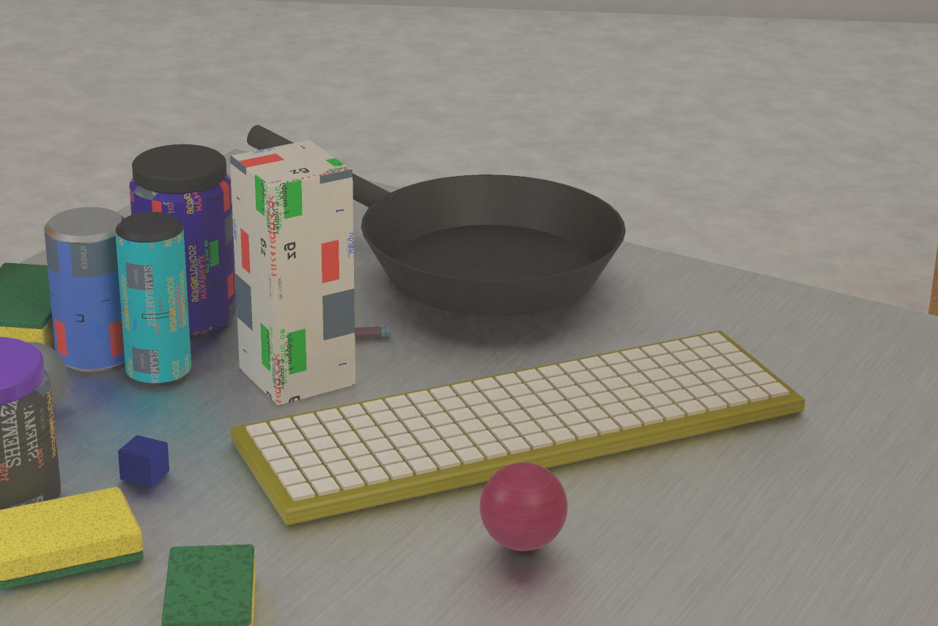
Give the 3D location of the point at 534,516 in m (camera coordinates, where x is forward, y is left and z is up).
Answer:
(1.297, -0.045, -0.139)

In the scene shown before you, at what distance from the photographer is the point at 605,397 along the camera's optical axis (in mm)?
1497

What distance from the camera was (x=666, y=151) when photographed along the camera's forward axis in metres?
3.740

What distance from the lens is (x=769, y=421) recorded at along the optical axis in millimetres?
1501

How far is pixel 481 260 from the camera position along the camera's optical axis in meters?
1.754

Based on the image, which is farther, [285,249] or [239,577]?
[285,249]

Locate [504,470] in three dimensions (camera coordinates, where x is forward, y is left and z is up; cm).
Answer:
(131.6, -2.5, -10.9)

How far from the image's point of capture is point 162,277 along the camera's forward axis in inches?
58.82

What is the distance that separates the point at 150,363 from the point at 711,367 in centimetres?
45.4

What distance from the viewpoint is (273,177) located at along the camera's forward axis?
1444 millimetres

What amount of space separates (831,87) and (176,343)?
280.1 cm

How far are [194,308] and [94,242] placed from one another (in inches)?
5.03

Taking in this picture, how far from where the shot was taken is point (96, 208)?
5.097ft

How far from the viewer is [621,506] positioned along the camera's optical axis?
54.58 inches

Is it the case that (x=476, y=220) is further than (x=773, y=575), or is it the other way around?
(x=476, y=220)

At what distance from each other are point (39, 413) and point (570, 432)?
15.58 inches

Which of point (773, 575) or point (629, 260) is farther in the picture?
point (629, 260)
